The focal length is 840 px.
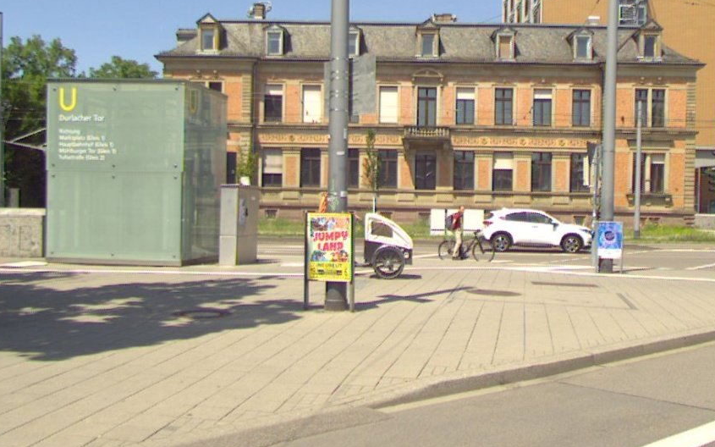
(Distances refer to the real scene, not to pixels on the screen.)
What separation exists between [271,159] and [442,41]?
14.0m

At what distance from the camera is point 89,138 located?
19508 millimetres

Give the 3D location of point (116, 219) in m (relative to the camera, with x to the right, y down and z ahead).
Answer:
(-5.50, -0.08, 19.42)

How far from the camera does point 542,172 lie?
61887 millimetres

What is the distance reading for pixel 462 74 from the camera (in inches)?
2200

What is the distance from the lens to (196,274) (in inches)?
645

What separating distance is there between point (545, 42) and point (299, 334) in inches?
2015

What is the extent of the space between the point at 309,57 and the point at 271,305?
152 feet

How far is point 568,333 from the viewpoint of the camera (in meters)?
9.47

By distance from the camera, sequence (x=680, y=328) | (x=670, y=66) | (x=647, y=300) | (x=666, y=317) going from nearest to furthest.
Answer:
1. (x=680, y=328)
2. (x=666, y=317)
3. (x=647, y=300)
4. (x=670, y=66)

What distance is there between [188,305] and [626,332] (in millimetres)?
5684

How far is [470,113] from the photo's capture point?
62.1 meters

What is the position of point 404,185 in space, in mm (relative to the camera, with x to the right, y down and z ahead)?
(3221, -2436, 56226)

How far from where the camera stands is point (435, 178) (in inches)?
2223

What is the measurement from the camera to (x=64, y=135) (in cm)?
1962

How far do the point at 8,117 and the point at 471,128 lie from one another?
30267 millimetres

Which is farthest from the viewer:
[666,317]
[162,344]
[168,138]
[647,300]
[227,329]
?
[168,138]

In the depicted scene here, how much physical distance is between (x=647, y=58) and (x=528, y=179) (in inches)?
422

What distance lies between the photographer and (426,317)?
10.3 metres

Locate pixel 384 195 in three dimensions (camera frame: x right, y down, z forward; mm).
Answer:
(1838, -1767, 56443)

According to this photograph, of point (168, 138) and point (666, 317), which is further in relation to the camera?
point (168, 138)

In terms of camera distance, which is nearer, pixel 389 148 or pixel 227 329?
pixel 227 329

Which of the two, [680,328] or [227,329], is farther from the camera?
[680,328]
